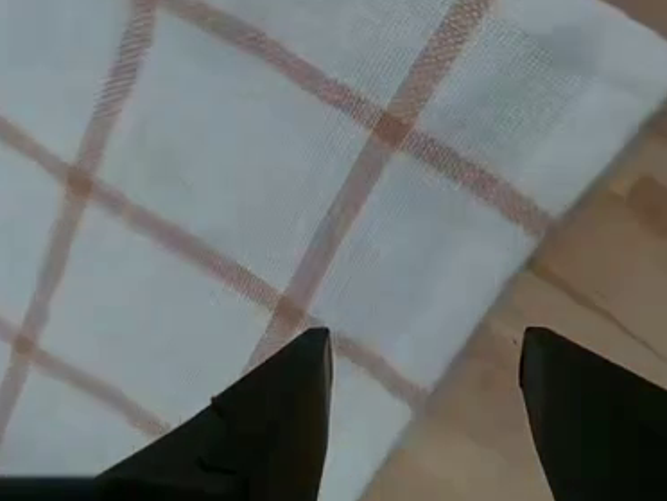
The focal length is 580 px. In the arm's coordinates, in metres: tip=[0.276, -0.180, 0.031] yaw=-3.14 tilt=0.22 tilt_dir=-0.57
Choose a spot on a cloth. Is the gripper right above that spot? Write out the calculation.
Cloth: at (187, 144)
Going straight down, the gripper lands at: (446, 286)
Offset right in the image ≈ -0.069 m
Offset up in the image ≈ 0.036 m
Image right, in the arm's axes = (cos(yaw), sin(yaw)) = (cos(-3.14), sin(-3.14)) = (-1.000, -0.002)
Image up, in the arm's axes = (-sin(yaw), cos(yaw)) = (0.002, -1.000)
Move = offset right × image right + offset up × image up = -0.069 × (-1.000, -0.002) + 0.036 × (0.002, -1.000) = (0.069, -0.036) m
Target = tip + move = (0.276, -0.180) + (0.069, -0.036) = (0.345, -0.216) m
Distance to move = √(0.069² + (-0.036)²) = 0.078 m
Lined up (within 0.02 m)? 0.078 ≥ 0.02, so no
